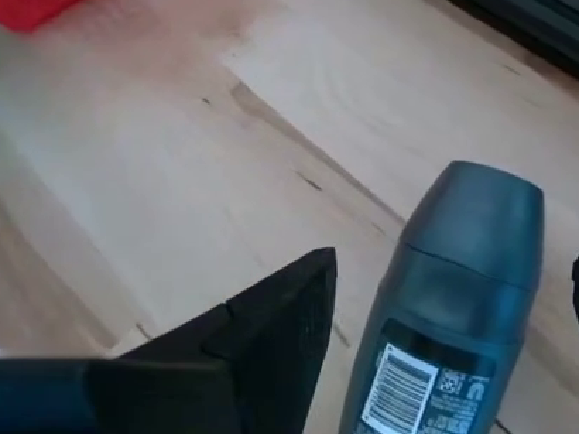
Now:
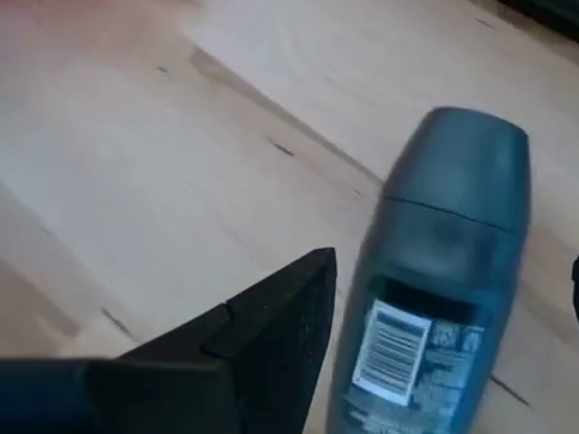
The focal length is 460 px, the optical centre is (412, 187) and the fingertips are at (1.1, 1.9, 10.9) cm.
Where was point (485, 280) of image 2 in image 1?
[492, 333]
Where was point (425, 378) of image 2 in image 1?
[430, 422]
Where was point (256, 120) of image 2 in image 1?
[288, 154]
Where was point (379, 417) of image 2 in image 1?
out of view
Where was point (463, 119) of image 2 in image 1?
[481, 175]
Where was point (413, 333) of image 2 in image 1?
[421, 378]
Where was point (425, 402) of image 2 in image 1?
out of view
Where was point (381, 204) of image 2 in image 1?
[400, 248]
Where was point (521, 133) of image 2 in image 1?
[537, 191]
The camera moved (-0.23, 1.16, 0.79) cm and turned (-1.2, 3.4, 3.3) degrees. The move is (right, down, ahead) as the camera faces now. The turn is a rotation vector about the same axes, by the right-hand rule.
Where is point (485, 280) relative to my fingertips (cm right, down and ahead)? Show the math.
Same point in image 1: (492, 333)
Lens distortion: small
Without the rotation = (492, 333) rotated by (1.2, -3.4, -3.3) degrees = (472, 317)
Disparity in y = 317 - 280 = 37 px
Pixels from centre = 317 - 187 = 130 px
Depth = (focal length * move down - pixels from centre * move ahead) / disparity = (460 * 1.16 - 130 * 0.79) / 37 = (533.6 - 102.7) / 37 = 430.9 / 37 = 11.6 cm
Right of the camera = (x - centre x) * depth / focal length = (485 - 412) * 11.6 / 460 = 1.8 cm
Down from the camera = (y - centre y) * depth / focal length = (280 - 187) * 11.6 / 460 = 2.3 cm
From the fingertips = (right, down, depth) - fingertips = (1.8, 2.3, 11.6) - (1.1, 1.9, 10.9) = (0.7, 0.4, 0.7) cm
Between the fingers? yes
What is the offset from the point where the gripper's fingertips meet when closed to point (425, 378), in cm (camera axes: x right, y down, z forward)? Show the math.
Same point in image 1: (430, 422)
Lens distortion: small
Without the rotation = (430, 422) rotated by (1.2, -3.4, -3.3) degrees = (416, 409)
Disparity in y = 409 - 378 = 31 px
Pixels from centre = 409 - 187 = 222 px
Depth = (focal length * move down - pixels from centre * move ahead) / disparity = (460 * 1.16 - 222 * 0.79) / 31 = (533.6 - 175.38) / 31 = 358.22 / 31 = 11.6 cm
Right of the camera = (x - centre x) * depth / focal length = (425 - 412) * 11.6 / 460 = 0.3 cm
Down from the camera = (y - centre y) * depth / focal length = (378 - 187) * 11.6 / 460 = 4.8 cm
From the fingertips = (right, down, depth) - fingertips = (0.3, 4.8, 11.6) - (1.1, 1.9, 10.9) = (-0.8, 2.9, 0.7) cm
Between the fingers? no
